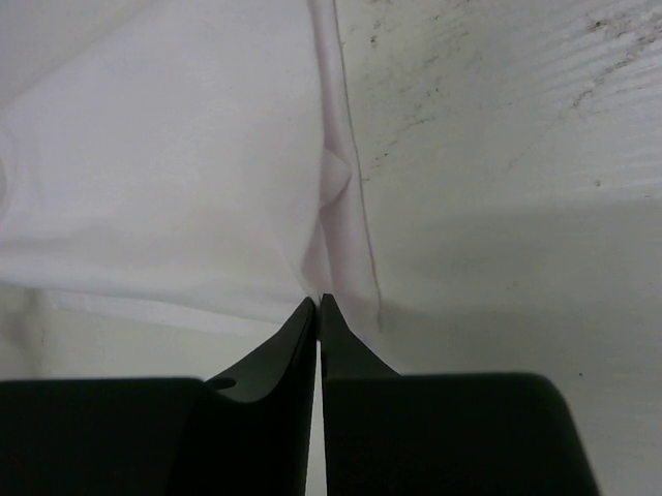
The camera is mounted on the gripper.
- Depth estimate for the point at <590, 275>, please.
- 11.7 centimetres.
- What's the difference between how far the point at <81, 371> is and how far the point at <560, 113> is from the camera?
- 25.7 centimetres.
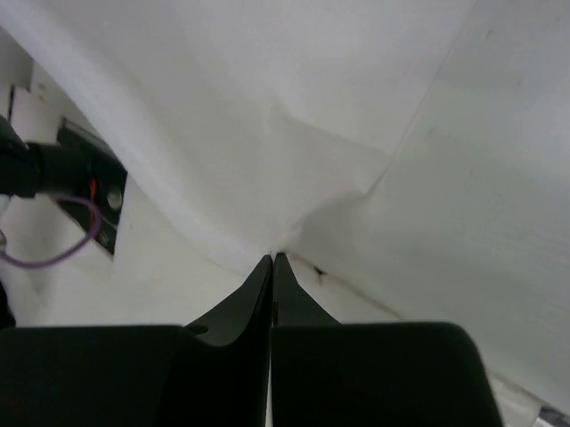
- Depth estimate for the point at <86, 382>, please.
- 3.1 centimetres.
